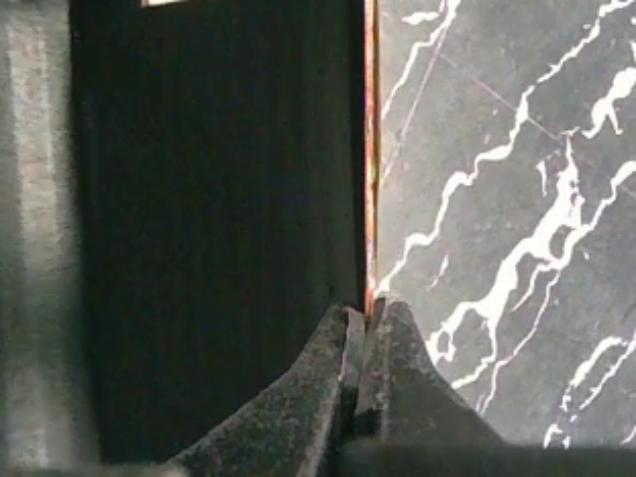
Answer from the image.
Q: Which is the more faraway one, pixel [125, 268] or pixel [563, 160]?
A: Pixel [563, 160]
Q: Could you tell me how far apart pixel [294, 17] and pixel [402, 259] really are? [meters]
A: Approx. 0.118 m
Q: the depth at pixel [490, 325]? [meters]
A: Approx. 0.279 m
Q: Taking depth into account, what's the distance between pixel [343, 331] and pixel [347, 62]? [meters]
A: Approx. 0.047 m
Q: Camera distance of pixel [347, 62]? [meters]
A: Approx. 0.146 m
Q: Distance of pixel [343, 331] from the lens? [meters]
A: Approx. 0.126 m
Q: Tell me the distance from the camera to pixel [402, 259]. [meters]
A: Approx. 0.259 m
